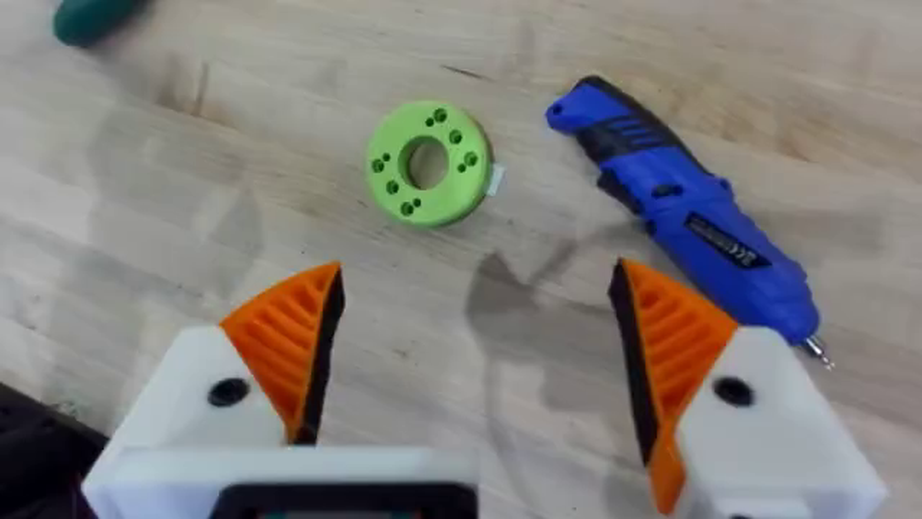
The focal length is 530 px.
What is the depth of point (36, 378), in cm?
48.1
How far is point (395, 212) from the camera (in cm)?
37.5
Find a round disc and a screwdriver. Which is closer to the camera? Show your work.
Round disc: pixel (425, 162), depth ~ 38.9 cm
Screwdriver: pixel (685, 216), depth ~ 30.6 cm
Comparison: 30.6 < 38.9
Closer to the camera: screwdriver
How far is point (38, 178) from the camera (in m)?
0.48
